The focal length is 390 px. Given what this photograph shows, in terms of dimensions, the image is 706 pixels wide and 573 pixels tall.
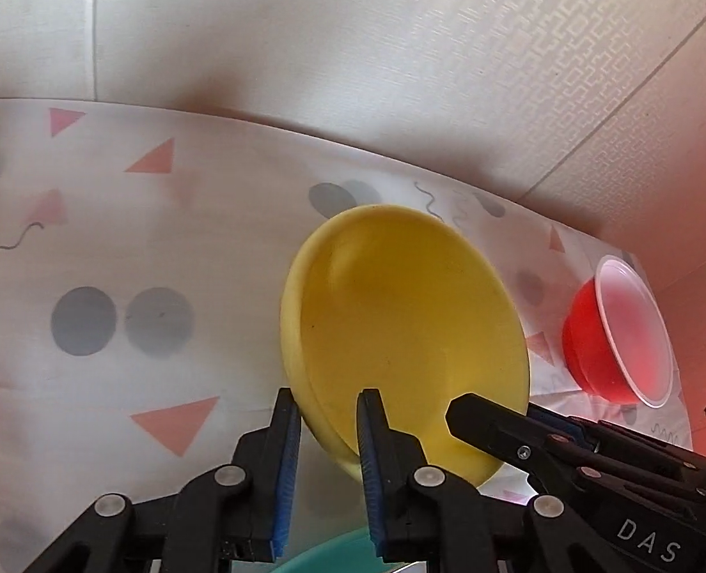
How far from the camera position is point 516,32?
0.657ft

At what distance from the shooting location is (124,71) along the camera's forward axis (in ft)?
0.602

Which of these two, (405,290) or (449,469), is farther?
(405,290)

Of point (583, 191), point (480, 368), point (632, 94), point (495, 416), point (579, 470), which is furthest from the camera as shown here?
point (583, 191)

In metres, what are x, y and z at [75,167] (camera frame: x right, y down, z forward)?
(-0.147, -0.066, 0.165)

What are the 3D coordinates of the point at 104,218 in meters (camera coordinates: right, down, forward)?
(-0.120, -0.034, 0.162)

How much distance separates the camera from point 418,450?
91 mm

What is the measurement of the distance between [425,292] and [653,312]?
0.228 m

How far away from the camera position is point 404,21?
0.192 metres

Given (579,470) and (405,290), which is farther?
(405,290)

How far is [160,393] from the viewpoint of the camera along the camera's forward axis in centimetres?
14.1

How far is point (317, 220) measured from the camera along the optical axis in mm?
214

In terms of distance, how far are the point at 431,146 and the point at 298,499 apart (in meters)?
0.265

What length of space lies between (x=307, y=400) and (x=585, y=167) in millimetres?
371

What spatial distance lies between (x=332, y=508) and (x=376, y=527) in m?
0.092

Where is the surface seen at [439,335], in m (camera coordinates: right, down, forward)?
(0.042, 0.024, 0.187)

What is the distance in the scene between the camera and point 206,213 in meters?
0.186

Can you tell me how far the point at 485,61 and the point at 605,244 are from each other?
254 millimetres

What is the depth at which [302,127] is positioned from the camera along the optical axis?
0.258 metres

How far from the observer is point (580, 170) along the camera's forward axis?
1.121 feet

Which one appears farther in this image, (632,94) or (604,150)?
(604,150)

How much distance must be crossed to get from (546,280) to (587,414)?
0.355 ft

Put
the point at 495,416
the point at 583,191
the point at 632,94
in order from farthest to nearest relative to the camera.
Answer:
the point at 583,191 → the point at 632,94 → the point at 495,416
